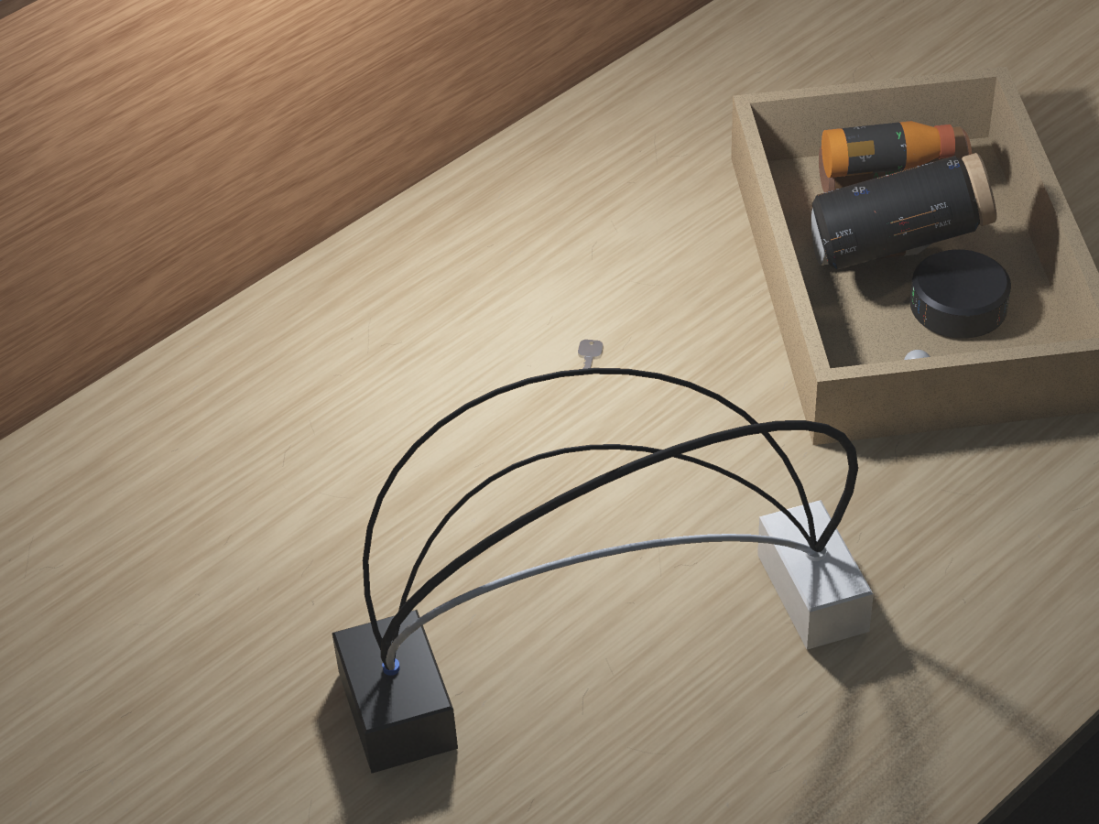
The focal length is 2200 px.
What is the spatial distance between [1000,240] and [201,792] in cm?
88.2

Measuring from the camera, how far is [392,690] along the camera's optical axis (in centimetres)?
160.8

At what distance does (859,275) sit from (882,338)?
83mm

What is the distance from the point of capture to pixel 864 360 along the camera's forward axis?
6.227ft

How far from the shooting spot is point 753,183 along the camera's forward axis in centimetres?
198.6

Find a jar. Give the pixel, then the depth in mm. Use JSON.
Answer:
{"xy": [904, 210], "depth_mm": 1872}

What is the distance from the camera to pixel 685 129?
2132mm

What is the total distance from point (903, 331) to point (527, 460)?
1.794 ft

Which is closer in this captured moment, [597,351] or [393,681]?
[393,681]

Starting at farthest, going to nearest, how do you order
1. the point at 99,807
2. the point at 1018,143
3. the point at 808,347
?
1. the point at 1018,143
2. the point at 808,347
3. the point at 99,807

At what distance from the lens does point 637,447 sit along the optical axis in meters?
1.512

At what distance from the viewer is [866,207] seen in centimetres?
187.6

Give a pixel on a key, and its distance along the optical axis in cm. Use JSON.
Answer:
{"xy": [590, 351], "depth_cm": 191.9}

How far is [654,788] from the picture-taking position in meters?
1.603

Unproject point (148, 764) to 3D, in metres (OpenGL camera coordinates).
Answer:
(-0.298, -0.262, -1.635)

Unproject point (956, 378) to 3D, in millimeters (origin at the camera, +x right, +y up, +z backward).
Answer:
(333, 27, -1799)

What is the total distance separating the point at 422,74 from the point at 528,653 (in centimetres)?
60.5

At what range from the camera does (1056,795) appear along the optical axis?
8.702ft

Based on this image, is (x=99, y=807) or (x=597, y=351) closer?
(x=99, y=807)
